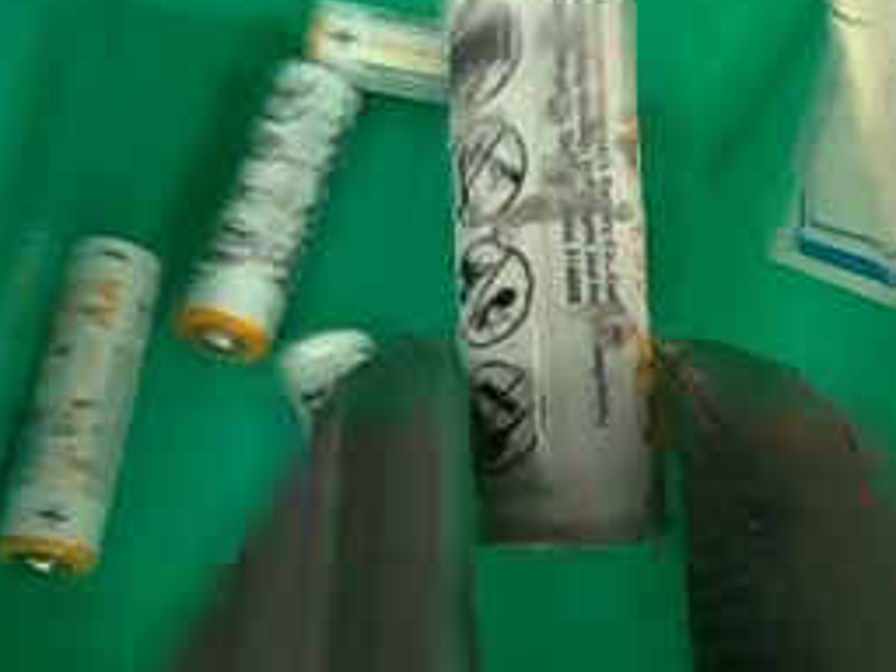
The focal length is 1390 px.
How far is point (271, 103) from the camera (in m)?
0.217
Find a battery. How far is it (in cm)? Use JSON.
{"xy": [544, 232], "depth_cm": 10.5}
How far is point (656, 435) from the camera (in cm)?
9.7
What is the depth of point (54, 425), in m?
0.188
